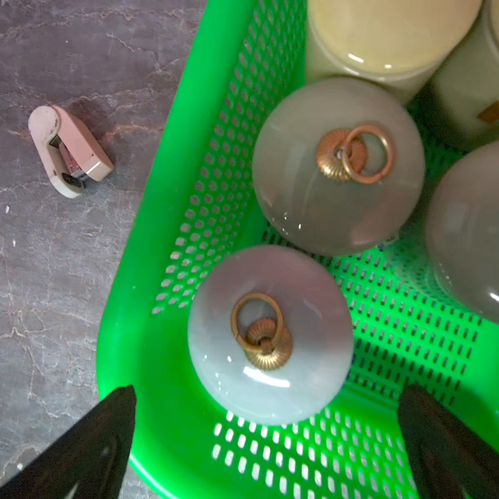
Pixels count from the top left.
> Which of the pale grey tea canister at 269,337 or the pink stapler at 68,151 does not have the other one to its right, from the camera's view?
the pale grey tea canister
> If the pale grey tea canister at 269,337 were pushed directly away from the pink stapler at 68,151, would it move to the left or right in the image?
right
